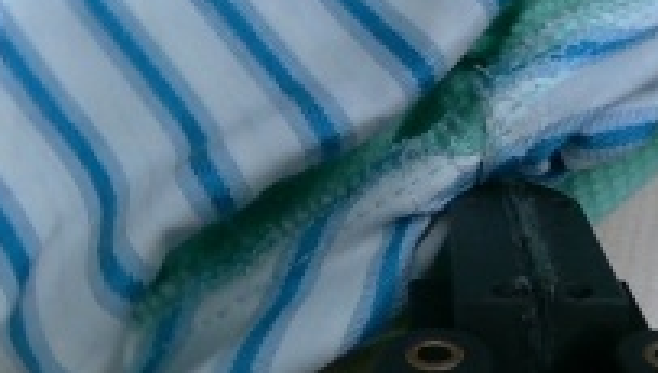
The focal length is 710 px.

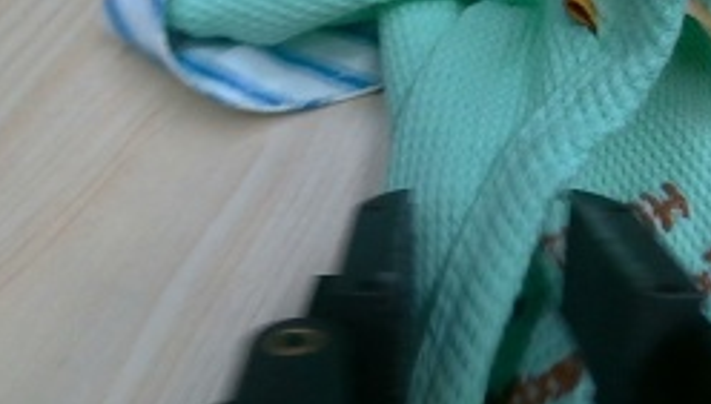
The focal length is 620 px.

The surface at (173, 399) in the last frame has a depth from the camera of 0.128m.
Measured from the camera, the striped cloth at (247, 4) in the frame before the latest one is 0.089m away.
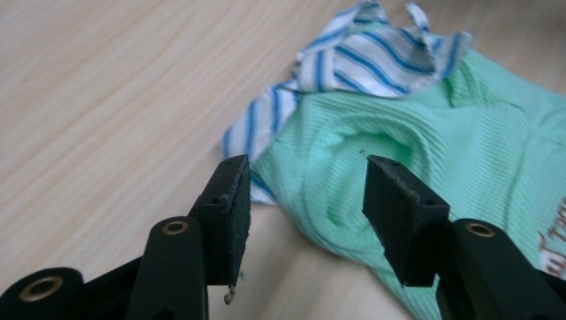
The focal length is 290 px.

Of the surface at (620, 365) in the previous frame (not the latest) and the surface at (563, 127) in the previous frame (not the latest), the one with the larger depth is the surface at (563, 127) in the previous frame (not the latest).
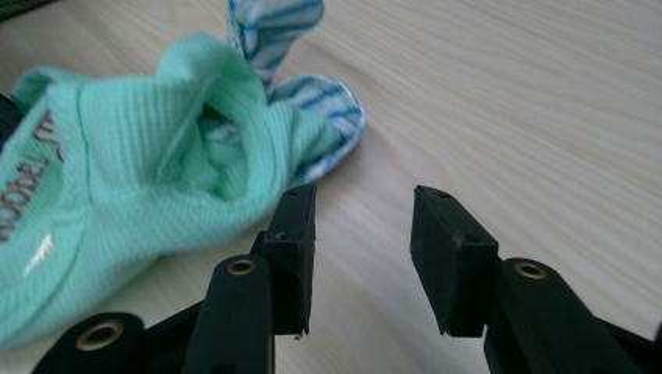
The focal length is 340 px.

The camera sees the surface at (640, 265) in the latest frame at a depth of 0.150m.
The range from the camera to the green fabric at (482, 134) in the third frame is 0.156m.
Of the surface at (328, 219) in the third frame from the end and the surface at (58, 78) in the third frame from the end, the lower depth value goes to the surface at (328, 219) in the third frame from the end.
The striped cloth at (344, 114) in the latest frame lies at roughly 0.180m from the camera.
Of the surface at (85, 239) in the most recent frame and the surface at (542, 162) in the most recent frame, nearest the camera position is the surface at (85, 239) in the most recent frame.
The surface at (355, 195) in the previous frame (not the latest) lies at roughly 0.147m from the camera.
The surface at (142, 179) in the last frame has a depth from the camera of 0.122m.
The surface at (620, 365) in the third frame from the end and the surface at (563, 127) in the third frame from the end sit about 0.042m from each other.
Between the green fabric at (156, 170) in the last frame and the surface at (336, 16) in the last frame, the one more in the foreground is the green fabric at (156, 170) in the last frame.
